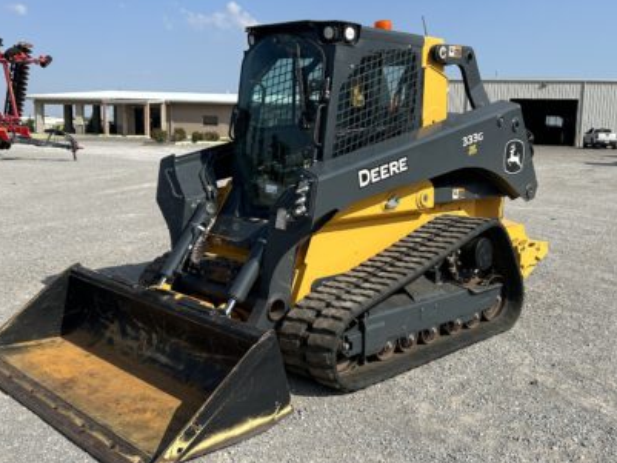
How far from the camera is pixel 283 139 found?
4.91 meters

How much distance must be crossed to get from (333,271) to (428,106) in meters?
1.55

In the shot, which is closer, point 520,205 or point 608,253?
point 608,253

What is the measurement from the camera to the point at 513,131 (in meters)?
5.59

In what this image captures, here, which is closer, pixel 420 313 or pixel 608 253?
pixel 420 313

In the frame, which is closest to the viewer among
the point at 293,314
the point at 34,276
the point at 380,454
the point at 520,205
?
the point at 380,454

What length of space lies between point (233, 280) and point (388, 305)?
3.46 ft

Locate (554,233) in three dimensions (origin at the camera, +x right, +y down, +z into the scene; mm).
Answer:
(3537, 21, 9560)

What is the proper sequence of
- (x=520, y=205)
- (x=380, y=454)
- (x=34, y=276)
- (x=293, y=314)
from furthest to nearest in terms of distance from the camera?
(x=520, y=205) > (x=34, y=276) > (x=293, y=314) > (x=380, y=454)

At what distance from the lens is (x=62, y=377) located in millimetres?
4276

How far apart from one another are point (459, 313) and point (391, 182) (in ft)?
3.79

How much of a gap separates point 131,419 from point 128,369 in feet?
2.12

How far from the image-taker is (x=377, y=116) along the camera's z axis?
480cm

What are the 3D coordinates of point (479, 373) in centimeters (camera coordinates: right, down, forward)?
(116, 96, 455)

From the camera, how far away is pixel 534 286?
22.0ft

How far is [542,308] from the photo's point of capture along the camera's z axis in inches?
237

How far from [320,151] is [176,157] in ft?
4.63

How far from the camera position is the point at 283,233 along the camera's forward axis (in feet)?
13.5

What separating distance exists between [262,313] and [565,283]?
3.99 meters

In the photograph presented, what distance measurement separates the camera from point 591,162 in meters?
24.2

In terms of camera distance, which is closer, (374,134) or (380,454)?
(380,454)

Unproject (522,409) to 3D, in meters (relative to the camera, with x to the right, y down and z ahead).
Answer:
(1.27, 1.06, 3.99)

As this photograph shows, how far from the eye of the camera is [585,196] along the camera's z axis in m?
13.9
